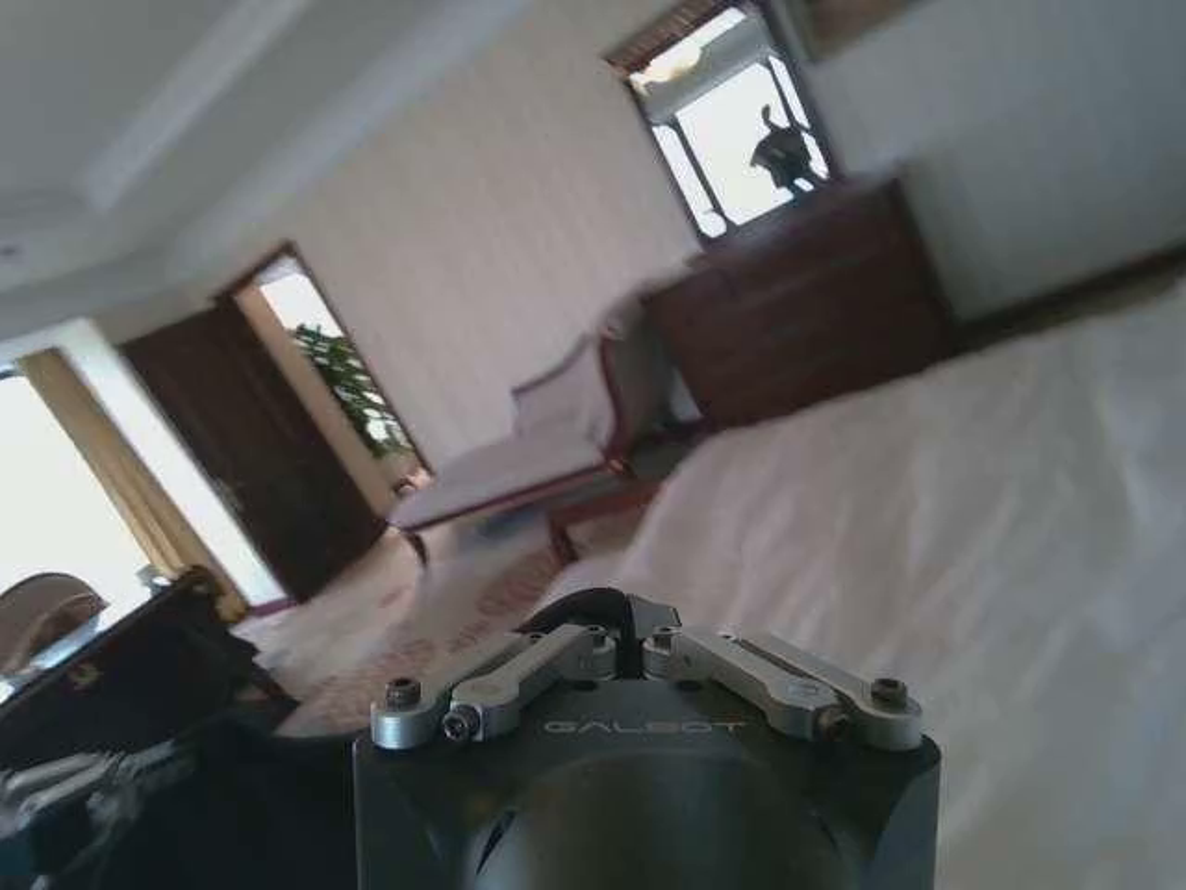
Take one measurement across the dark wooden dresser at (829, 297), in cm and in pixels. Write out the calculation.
Actual size ≈ 111.4 cm
Edge pixels: (672, 359), (927, 259)
Size in the image = √((927 − 672)² + (359 − 259)²) = 274 px
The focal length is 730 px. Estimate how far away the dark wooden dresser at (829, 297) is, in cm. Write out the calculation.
Distance = focal length × actual size ÷ size in the image = 730 × 111.4 ÷ 274 = 296.8 cm
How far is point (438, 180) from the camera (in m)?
3.876
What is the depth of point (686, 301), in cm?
319.5
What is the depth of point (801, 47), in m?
2.988
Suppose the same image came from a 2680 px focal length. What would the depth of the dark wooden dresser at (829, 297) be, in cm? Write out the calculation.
Distance = focal length × actual size ÷ size in the image = 2680 × 111.4 ÷ 274 = 1089.6 cm
